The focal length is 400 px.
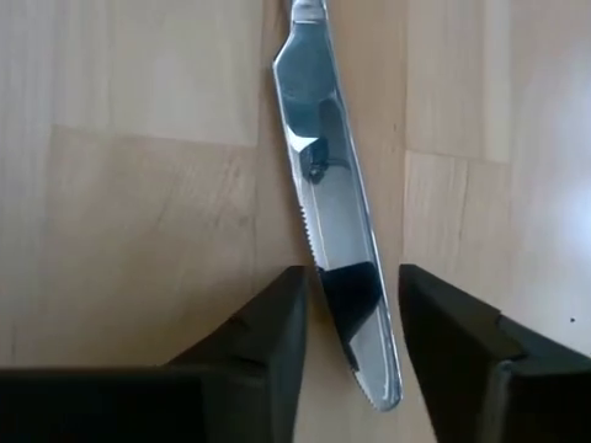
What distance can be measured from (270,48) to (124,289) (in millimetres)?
68

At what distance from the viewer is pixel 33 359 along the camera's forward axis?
0.084 m

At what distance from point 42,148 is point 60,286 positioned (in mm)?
29

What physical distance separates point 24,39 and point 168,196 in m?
0.042

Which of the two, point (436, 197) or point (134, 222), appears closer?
point (134, 222)

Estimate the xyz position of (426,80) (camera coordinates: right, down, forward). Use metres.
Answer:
(0.041, -0.044, 0.122)

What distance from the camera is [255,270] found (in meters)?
0.100

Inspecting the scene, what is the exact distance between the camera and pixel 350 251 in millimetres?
104

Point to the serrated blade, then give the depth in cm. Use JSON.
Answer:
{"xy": [333, 246], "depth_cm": 10.2}

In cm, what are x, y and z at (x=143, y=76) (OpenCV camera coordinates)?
(-3.4, -3.3, 9.1)

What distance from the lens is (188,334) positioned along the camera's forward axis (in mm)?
94

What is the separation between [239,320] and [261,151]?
0.045 metres

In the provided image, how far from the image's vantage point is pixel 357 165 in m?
0.107

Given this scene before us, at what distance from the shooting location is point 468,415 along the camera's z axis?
6.7cm

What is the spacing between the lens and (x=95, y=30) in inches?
3.43

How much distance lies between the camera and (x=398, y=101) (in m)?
0.117

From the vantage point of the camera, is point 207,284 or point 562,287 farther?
point 562,287

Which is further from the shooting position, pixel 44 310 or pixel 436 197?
pixel 436 197
